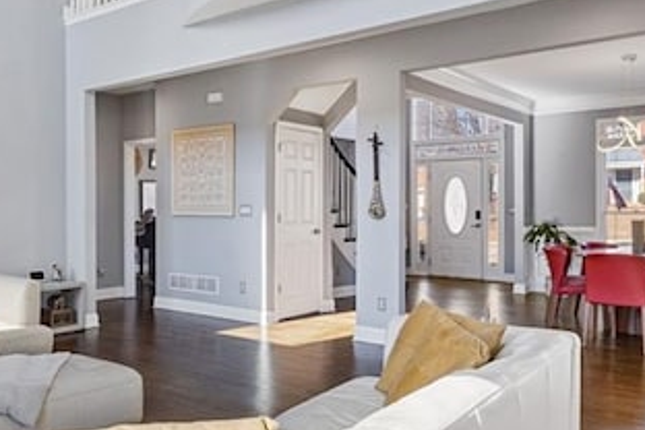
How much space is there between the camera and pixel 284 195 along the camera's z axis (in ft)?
22.8

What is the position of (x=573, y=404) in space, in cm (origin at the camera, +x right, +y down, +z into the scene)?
(87, 66, 248)

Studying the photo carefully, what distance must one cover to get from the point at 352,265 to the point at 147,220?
3.46 m

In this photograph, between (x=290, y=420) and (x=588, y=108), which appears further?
(x=588, y=108)

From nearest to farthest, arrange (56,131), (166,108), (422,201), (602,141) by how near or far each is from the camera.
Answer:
1. (56,131)
2. (166,108)
3. (602,141)
4. (422,201)

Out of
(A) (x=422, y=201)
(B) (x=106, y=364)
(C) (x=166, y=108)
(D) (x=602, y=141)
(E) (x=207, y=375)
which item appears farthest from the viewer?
(A) (x=422, y=201)

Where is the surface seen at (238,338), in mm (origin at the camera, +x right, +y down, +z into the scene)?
(-748, 1075, 5812)

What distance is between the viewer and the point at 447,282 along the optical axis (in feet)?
34.9

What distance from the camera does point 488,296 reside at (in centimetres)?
906

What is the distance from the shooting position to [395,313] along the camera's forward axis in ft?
18.6

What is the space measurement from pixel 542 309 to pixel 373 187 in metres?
3.26

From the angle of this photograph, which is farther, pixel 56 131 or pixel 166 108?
pixel 166 108

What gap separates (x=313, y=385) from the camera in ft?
14.4

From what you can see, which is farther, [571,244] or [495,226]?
[495,226]

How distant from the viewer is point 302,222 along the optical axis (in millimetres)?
7262

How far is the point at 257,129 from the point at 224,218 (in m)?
1.00

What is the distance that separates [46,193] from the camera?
6157mm

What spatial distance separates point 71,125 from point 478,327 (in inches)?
196

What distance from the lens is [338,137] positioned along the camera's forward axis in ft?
29.4

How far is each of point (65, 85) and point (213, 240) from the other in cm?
218

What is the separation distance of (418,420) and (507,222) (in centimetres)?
916

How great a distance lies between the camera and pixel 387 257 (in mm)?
5743

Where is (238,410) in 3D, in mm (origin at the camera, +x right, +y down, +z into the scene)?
(-488, 1114, 3789)
